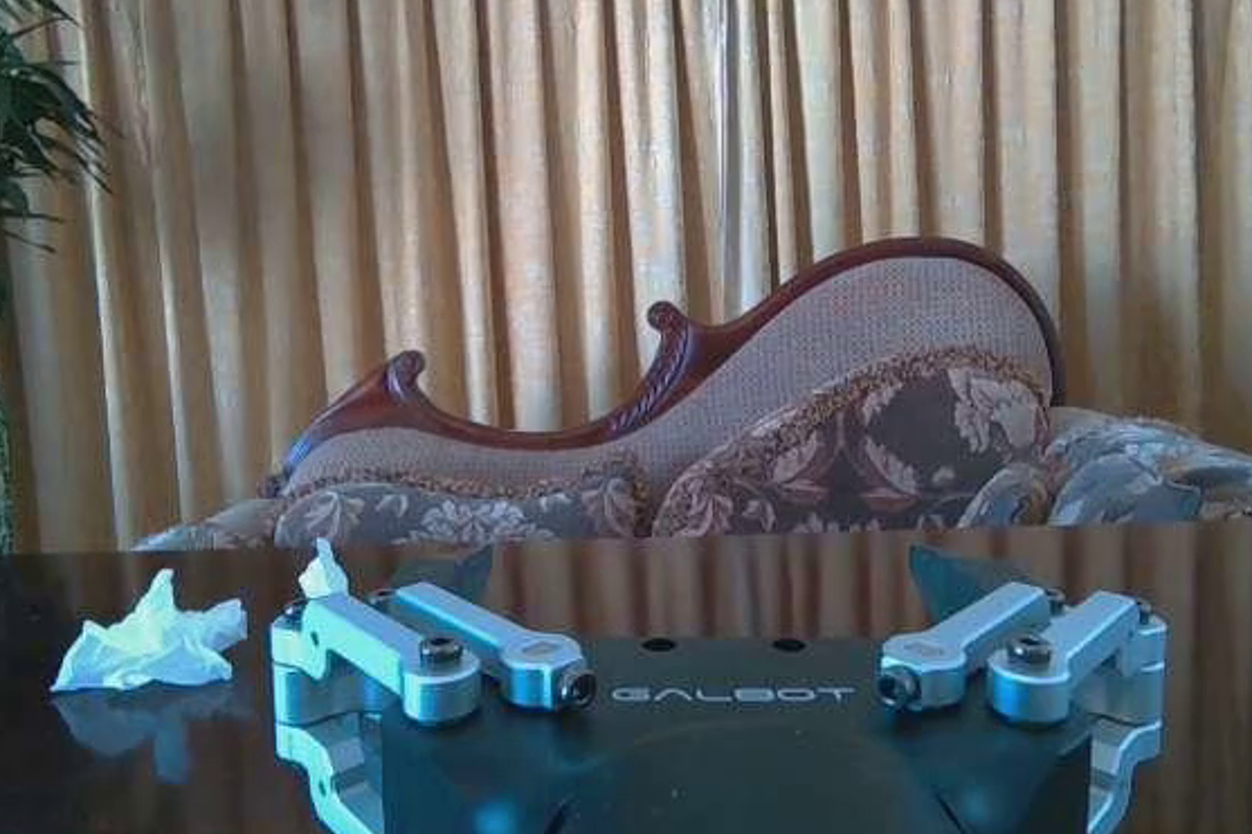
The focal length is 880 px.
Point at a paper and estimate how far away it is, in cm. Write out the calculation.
Location: (149, 637)
Edge pixels: (149, 585), (149, 684)
Size in pixels = 684 - 585 = 99 px
True size ~ 4.9 cm
Depth = focal length * true size / size in pixels = 880 * 4.9 / 99 = 43.6 cm
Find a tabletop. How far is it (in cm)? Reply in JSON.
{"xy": [1210, 713], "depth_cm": 37.6}
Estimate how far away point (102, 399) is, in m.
2.48
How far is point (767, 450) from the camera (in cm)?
158.6
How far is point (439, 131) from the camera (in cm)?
238.7
